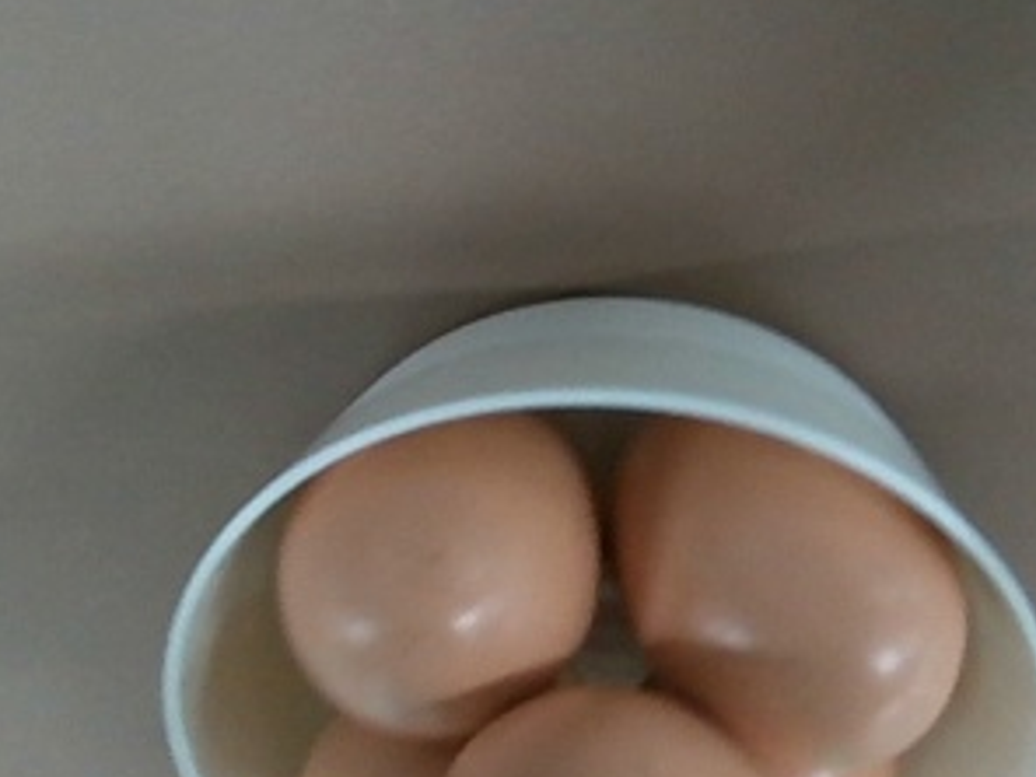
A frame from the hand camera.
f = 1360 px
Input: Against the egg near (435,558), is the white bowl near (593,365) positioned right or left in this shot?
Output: Right.
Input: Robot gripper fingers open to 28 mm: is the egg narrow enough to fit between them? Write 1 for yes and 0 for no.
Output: 0
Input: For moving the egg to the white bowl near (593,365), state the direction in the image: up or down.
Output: Up.
